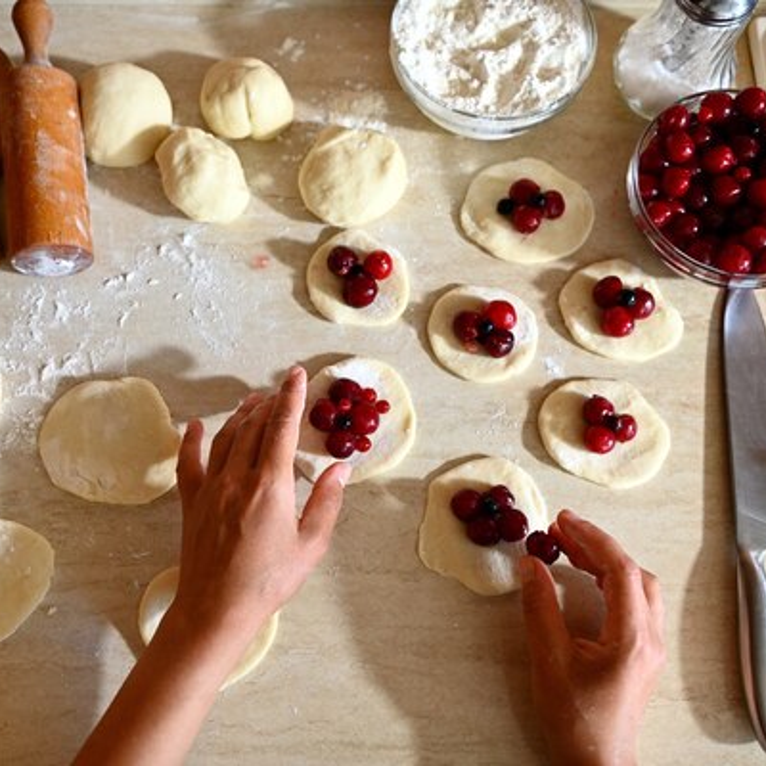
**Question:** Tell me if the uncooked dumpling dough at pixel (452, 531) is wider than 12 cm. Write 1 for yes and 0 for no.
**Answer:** 0

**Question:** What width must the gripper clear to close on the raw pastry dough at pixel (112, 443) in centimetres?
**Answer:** roughly 9.1 cm

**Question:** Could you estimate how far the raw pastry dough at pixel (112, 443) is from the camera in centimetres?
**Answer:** roughly 90.6 cm

